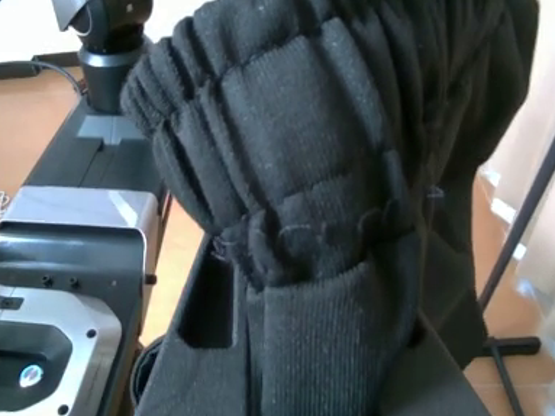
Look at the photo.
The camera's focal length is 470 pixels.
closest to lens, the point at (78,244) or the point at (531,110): The point at (78,244).
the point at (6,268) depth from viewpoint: 0.421 m.
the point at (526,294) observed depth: 1.463 m.
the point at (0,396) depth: 0.337 m.
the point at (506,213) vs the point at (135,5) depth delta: 1.203 m.
